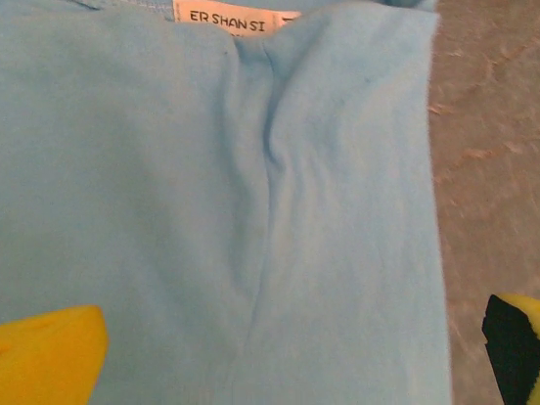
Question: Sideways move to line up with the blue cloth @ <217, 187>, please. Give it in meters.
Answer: Left 0.027 m.

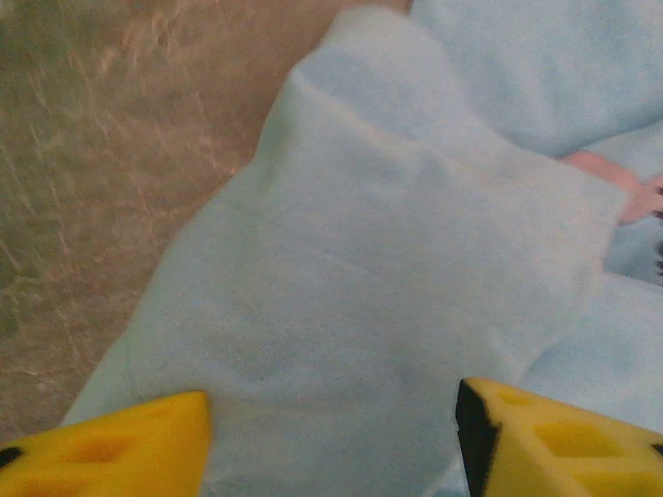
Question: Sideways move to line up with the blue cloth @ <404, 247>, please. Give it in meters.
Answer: Right 0.018 m.

